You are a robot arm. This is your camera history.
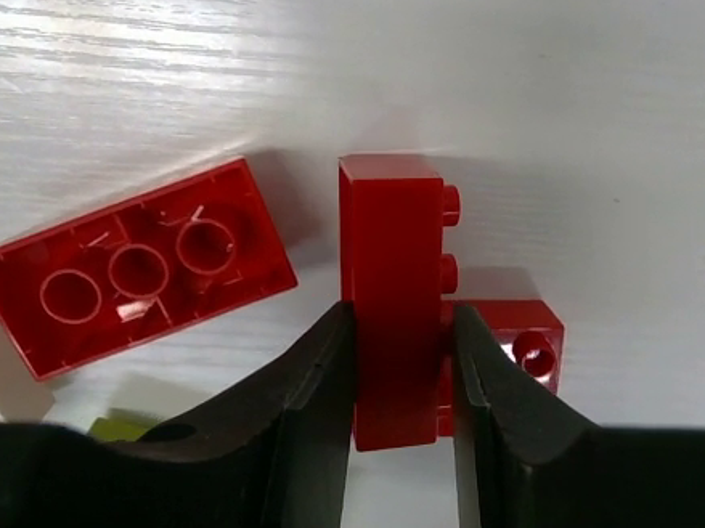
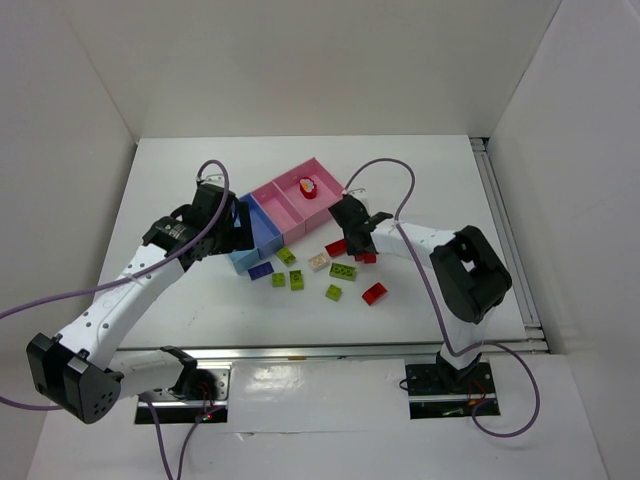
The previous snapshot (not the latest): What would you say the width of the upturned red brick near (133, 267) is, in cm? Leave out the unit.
3.2
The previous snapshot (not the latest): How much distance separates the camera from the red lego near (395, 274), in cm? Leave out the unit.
13.5
